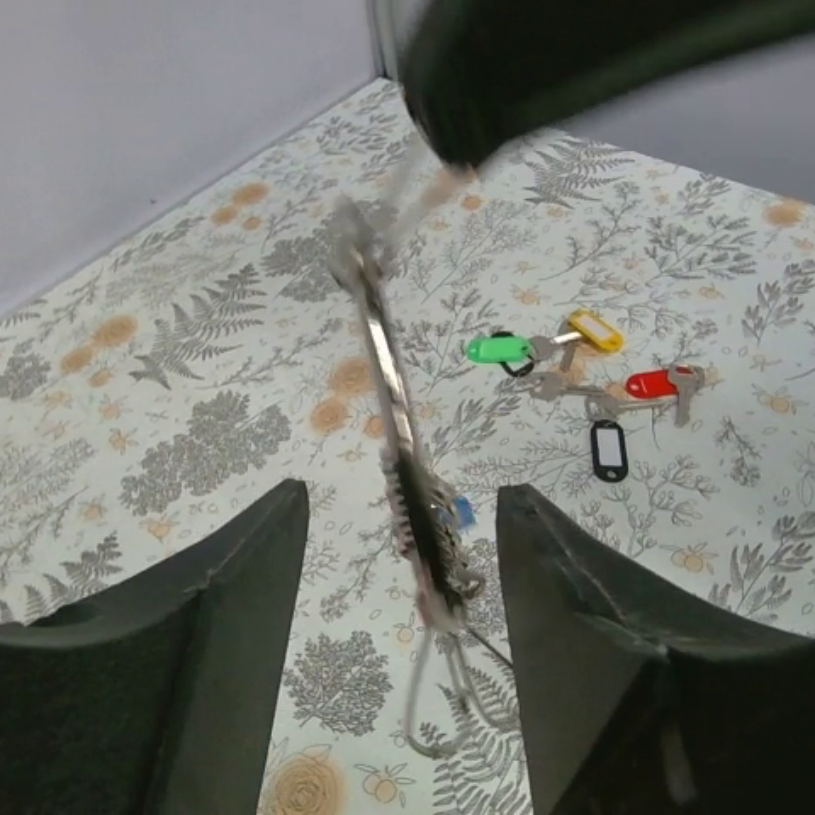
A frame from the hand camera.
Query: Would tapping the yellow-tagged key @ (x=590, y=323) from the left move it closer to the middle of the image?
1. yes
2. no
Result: 2
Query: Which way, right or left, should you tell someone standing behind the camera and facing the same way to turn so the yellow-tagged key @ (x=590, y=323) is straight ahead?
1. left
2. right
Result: 2
